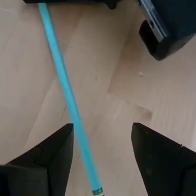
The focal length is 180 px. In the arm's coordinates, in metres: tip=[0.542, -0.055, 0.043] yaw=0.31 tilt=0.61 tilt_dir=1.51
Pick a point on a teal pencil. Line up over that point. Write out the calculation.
Teal pencil: pixel (68, 97)
Going straight down, the gripper lands at: (84, 132)
Gap right in the image ≈ -0.014 m
Gap up in the image ≈ 0.028 m
Image right, in the arm's axes = (cos(yaw), sin(yaw)) = (cos(0.31), sin(0.31)) = (0.952, 0.305)
Image up, in the arm's axes = (-sin(yaw), cos(yaw)) = (-0.305, 0.952)
Move = gap right · image right + gap up · image up = -0.014 · (0.952, 0.305) + 0.028 · (-0.305, 0.952) = (-0.022, 0.022) m
New position = tip + move = (0.542, -0.055) + (-0.022, 0.022) = (0.520, -0.033) m
Length of the move = √((-0.022)² + 0.022²) = 0.031 m
Lined up before moving (within 0.02 m)? 0.031 ≥ 0.02, so no
